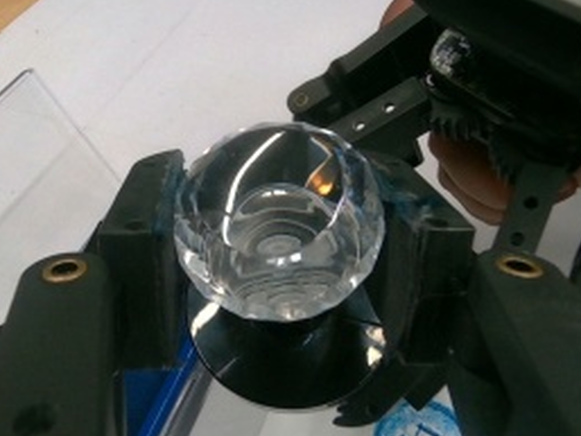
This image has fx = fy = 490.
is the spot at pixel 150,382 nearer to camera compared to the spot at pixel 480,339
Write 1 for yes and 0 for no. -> 0
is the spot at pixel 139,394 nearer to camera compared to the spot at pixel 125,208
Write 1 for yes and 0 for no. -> 0
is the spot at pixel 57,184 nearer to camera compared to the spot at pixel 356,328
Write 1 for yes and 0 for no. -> 0
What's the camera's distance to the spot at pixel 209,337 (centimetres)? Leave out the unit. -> 10.6
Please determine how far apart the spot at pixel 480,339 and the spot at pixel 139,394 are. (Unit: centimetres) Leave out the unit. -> 17.0
